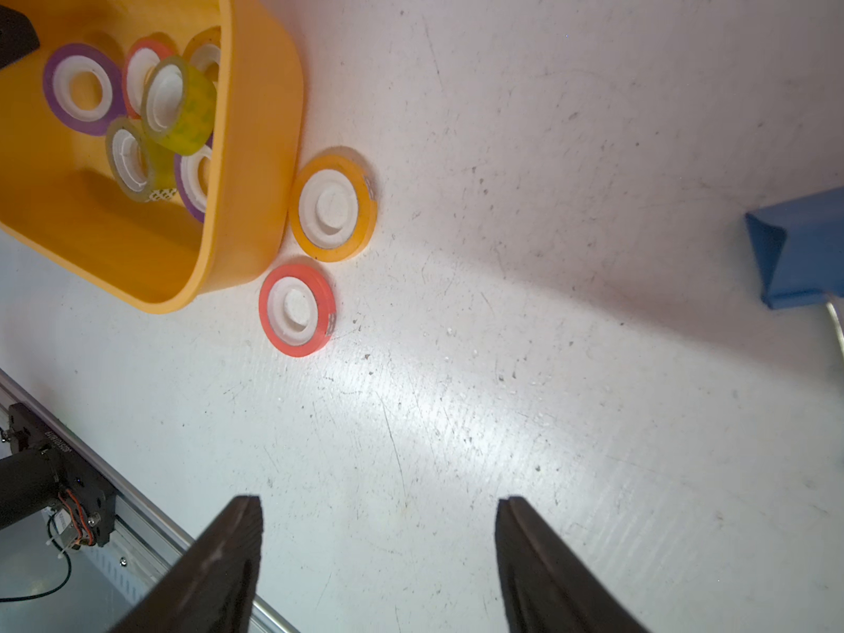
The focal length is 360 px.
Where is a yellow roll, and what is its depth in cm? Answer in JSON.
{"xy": [179, 104], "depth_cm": 21.4}
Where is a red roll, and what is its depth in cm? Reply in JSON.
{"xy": [298, 333], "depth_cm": 22.2}
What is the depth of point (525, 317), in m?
0.169
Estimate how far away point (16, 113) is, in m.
0.270
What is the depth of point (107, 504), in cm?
35.3
